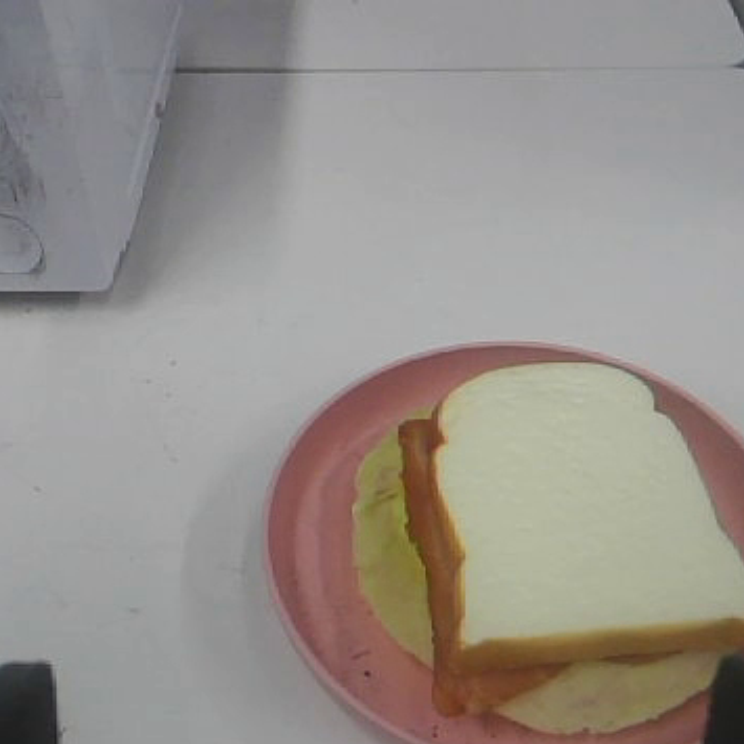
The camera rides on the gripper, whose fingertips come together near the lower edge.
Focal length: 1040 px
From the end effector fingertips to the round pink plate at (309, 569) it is 304 millimeters.
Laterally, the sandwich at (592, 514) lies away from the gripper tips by 83 millimeters right.
